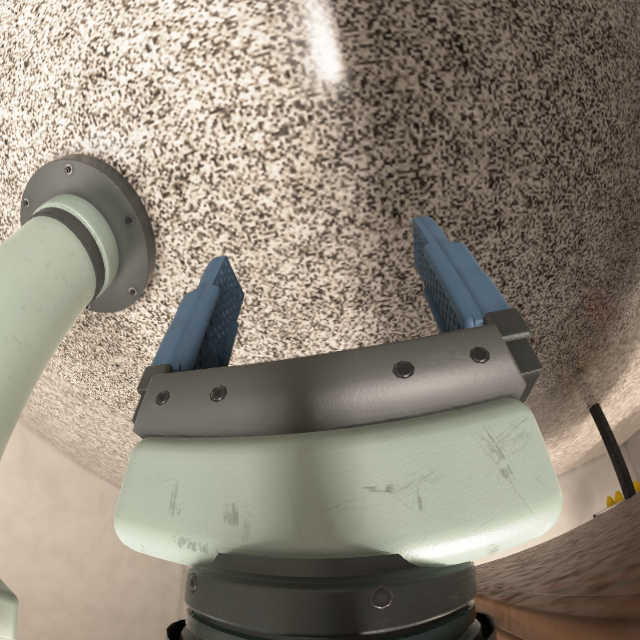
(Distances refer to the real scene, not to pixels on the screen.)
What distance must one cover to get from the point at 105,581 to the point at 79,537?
2.197ft

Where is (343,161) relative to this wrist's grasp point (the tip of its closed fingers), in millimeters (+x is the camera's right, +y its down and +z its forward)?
(47, -289, 395)

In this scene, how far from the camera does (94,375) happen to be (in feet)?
3.450

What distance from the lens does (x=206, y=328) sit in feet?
0.367

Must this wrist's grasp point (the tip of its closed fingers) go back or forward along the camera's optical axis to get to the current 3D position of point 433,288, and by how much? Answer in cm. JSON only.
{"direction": "back", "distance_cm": 3.0}

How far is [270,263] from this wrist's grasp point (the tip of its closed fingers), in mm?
583

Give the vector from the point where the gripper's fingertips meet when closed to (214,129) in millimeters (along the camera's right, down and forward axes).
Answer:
(-212, -349, 337)

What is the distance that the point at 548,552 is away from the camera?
23.48 inches

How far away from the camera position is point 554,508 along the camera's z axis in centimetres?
3.2

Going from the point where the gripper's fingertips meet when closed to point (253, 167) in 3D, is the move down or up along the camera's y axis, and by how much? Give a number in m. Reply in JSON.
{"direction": "up", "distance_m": 0.282}

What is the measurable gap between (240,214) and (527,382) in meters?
0.653

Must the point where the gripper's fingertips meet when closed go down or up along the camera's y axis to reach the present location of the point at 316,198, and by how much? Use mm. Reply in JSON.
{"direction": "up", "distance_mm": 227}

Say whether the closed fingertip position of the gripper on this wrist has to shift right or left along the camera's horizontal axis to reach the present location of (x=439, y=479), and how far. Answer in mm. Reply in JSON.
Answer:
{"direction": "right", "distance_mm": 19}

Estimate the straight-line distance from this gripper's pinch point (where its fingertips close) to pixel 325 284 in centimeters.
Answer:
60.8

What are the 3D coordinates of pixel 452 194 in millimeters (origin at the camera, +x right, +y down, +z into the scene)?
(298, -282, 584)

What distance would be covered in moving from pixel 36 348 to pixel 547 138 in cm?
115.0

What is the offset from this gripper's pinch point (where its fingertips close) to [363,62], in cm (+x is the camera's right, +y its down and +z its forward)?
(8.0, -44.5, 25.3)

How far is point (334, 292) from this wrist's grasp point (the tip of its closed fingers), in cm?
62.5

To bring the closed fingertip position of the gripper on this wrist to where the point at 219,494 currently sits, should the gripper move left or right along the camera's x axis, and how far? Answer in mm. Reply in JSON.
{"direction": "left", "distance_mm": 20}

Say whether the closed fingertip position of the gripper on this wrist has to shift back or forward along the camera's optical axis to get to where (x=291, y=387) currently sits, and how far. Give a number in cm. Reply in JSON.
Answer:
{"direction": "back", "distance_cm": 8.6}
